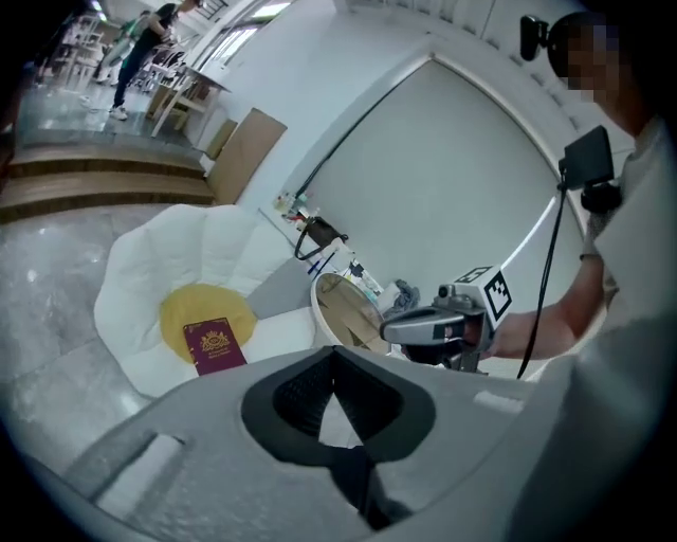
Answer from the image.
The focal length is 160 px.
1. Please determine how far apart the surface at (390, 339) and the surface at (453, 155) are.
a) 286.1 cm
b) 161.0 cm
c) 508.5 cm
b)
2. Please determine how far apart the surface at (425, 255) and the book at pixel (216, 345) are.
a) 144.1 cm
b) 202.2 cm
a)
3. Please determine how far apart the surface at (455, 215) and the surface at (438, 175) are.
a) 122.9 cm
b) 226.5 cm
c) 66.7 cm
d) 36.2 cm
d)
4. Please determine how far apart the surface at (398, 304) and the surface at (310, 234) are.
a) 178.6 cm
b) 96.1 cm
b)
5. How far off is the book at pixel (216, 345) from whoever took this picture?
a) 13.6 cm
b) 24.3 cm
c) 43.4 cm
c)
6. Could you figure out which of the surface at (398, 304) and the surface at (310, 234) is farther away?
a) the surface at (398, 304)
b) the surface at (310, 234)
b)
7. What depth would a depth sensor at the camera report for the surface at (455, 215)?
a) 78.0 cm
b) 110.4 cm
b)
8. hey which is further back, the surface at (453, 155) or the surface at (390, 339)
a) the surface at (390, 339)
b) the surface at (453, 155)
b)
